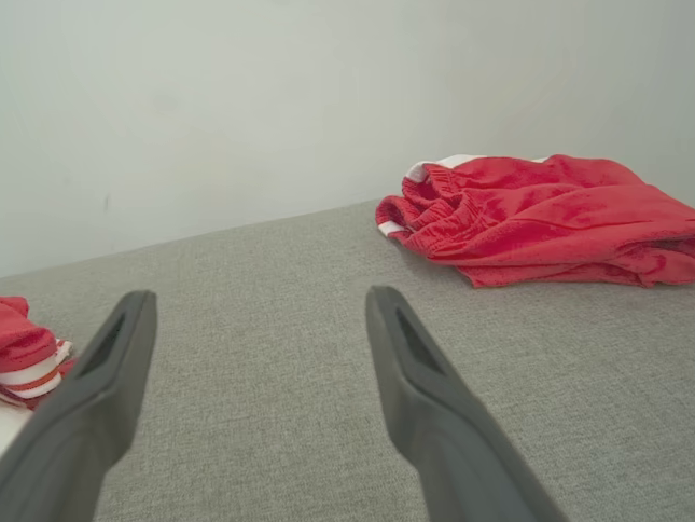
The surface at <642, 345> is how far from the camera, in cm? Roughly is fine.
27cm
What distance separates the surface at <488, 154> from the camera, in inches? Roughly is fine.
26in
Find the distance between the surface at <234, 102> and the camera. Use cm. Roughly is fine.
58cm
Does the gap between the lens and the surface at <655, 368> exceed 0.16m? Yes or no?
yes
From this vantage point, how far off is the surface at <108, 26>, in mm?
522mm
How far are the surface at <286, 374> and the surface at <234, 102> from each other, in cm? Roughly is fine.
40cm
